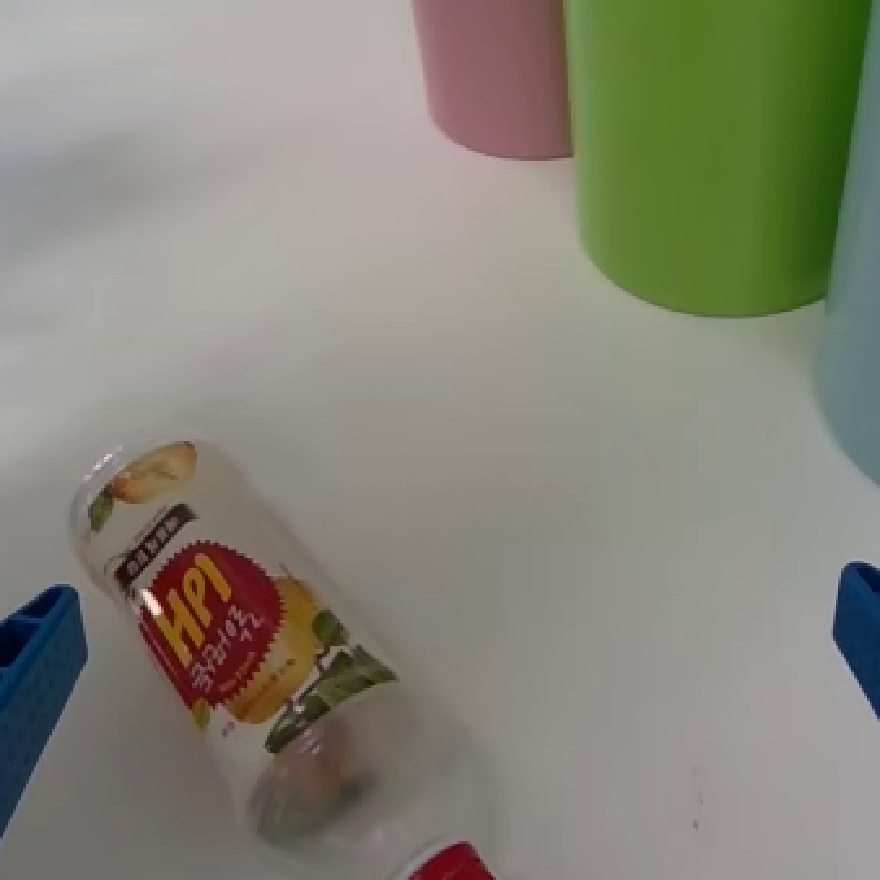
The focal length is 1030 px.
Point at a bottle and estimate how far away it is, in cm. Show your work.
Location: (310, 738)
Endpoints: (222, 769), (374, 644)
Span in the image = √((374 - 222)² + (769 - 644)²) = 197 px
Physical span ≈ 5.9 cm
Distance = focal length · physical span / span in the image = 1030 · 5.9 / 197 = 30.8 cm
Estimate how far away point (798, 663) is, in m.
0.362
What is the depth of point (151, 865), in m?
0.335
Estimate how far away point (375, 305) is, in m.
0.526
